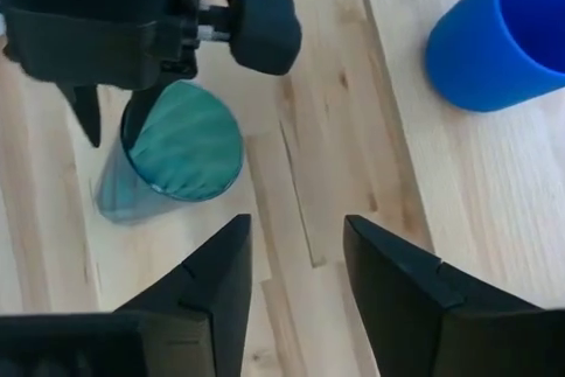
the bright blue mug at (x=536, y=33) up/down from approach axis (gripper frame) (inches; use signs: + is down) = -2.0
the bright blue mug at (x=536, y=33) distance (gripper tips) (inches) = 10.2
